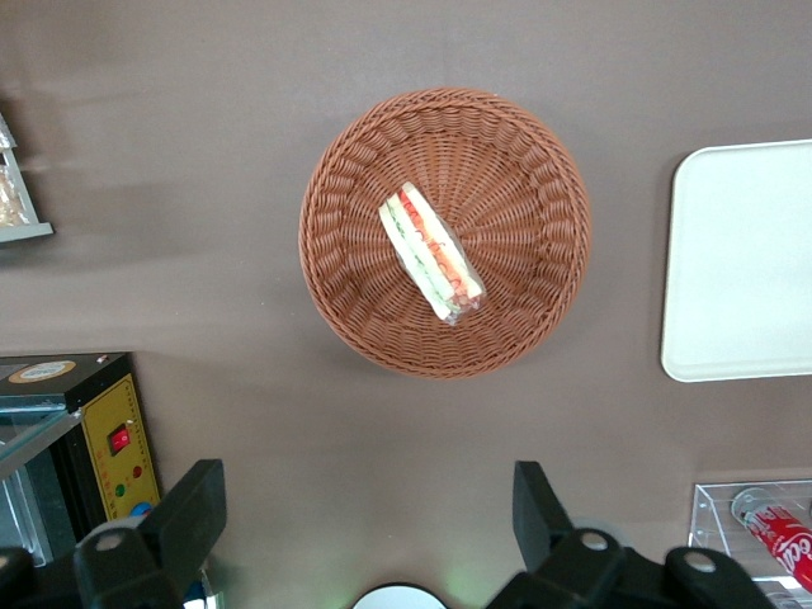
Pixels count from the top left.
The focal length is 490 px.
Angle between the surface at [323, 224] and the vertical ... 29°
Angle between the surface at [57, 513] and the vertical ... 85°
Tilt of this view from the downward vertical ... 16°
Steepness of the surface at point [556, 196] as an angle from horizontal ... 63°
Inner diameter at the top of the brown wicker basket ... 275 millimeters
